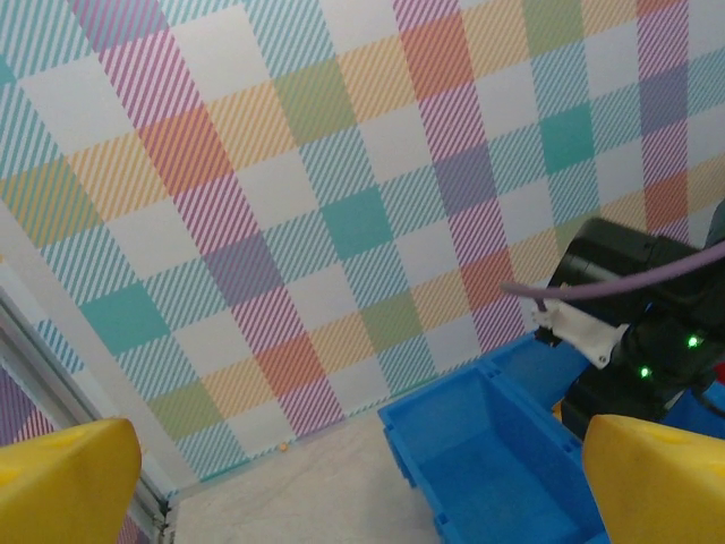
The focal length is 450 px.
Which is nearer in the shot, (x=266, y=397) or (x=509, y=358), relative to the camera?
(x=509, y=358)

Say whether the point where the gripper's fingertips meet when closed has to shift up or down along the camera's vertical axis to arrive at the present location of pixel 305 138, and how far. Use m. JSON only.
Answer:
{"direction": "up", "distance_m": 0.211}

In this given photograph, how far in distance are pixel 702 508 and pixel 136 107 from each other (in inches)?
23.45

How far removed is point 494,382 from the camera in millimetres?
544

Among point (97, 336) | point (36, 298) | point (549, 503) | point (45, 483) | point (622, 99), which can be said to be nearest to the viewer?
point (45, 483)

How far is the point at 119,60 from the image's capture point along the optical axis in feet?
1.635

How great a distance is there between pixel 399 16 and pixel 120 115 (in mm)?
360

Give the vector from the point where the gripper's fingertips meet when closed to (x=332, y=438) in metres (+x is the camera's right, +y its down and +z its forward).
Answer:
(-0.038, 0.227, 0.614)

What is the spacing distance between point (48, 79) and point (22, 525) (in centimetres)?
57.5

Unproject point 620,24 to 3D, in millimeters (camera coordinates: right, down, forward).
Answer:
(378, -357, 630)

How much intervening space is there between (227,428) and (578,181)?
0.685 metres

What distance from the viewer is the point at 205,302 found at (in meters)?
0.624

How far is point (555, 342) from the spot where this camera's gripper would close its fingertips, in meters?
0.378

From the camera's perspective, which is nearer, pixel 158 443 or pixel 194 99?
pixel 194 99

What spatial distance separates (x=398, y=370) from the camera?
0.747m

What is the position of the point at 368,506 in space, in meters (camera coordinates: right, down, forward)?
(0.017, 0.305, 0.580)

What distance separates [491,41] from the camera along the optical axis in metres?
0.594

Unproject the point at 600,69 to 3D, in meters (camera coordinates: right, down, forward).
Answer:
(0.361, -0.300, 0.648)

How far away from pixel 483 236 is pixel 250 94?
1.302 ft

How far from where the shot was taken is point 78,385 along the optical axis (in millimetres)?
619

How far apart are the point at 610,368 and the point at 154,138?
1.788ft

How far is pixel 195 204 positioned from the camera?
57.4cm

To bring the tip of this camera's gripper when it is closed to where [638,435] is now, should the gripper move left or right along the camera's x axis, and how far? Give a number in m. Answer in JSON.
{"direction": "right", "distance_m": 0.049}

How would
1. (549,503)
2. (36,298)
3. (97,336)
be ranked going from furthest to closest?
1. (97,336)
2. (36,298)
3. (549,503)

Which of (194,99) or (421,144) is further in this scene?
(421,144)

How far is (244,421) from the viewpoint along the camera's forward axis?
70.8 centimetres

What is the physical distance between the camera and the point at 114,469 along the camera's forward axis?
0.279 feet
